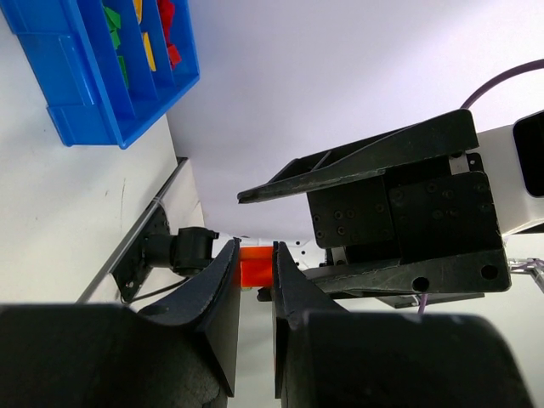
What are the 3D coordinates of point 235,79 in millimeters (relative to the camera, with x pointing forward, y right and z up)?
(710, -75, 271)

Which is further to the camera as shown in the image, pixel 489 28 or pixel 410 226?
pixel 489 28

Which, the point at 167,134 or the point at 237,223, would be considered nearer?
the point at 167,134

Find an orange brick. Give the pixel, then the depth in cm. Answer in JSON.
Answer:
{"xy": [255, 265], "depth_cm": 15.0}

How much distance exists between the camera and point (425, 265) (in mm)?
163

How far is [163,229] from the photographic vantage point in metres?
0.696

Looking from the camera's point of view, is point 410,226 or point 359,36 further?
point 359,36

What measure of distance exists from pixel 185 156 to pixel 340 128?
383 millimetres

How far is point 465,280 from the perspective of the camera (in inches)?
6.36

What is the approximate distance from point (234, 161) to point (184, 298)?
2.508 ft

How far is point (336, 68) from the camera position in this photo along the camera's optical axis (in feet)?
2.221

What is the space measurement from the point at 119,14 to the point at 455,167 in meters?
0.507

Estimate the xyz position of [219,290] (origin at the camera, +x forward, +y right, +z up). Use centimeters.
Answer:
(8.8, -1.4, -2.2)

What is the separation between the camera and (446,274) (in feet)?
0.533

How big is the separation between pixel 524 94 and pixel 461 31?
0.197 m

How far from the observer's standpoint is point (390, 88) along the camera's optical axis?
0.690m

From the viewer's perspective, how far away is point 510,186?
168 mm

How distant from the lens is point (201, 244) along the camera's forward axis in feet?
1.909
